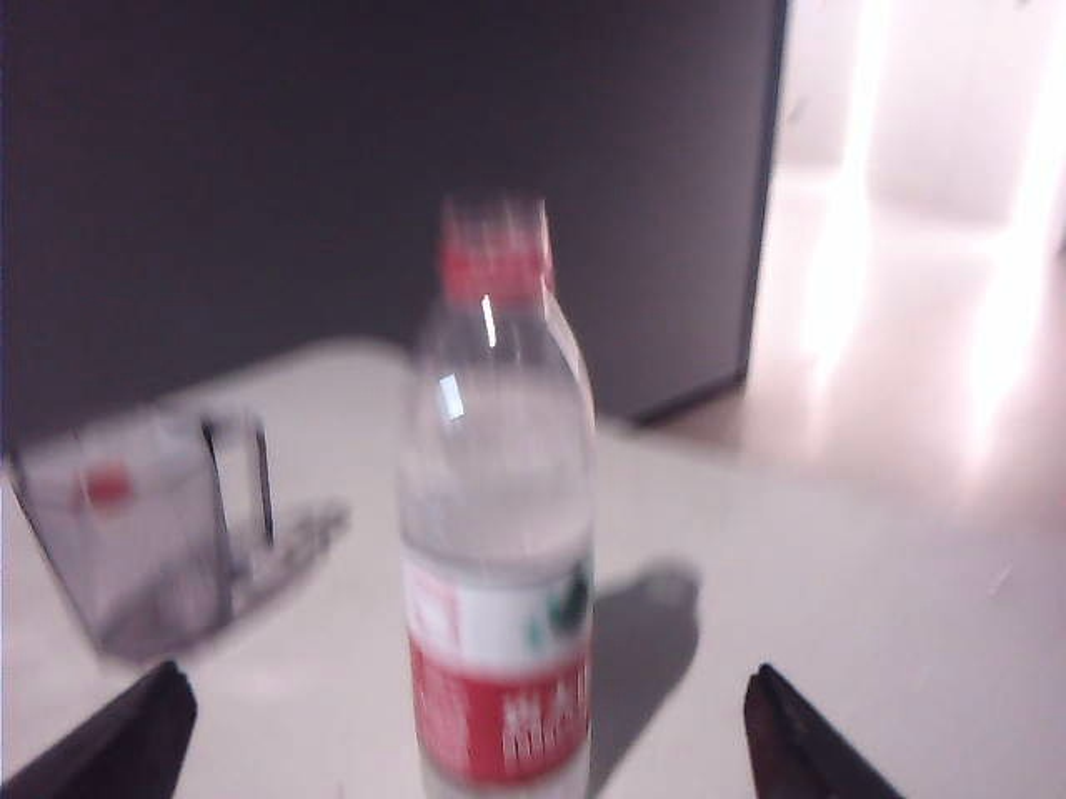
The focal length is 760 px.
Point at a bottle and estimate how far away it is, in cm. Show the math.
Pixel: (502, 518)
Opposite edges: (398, 497), (592, 497)
Span in pixels = 592 − 398 = 194 px
True span ≈ 6.0 cm
Depth = focal length × true span / span in pixels = 760 × 6.0 / 194 = 23.5 cm
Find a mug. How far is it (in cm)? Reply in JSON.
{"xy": [142, 533], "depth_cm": 33.0}
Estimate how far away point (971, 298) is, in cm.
346.4
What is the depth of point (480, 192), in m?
1.548
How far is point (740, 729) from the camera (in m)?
0.326
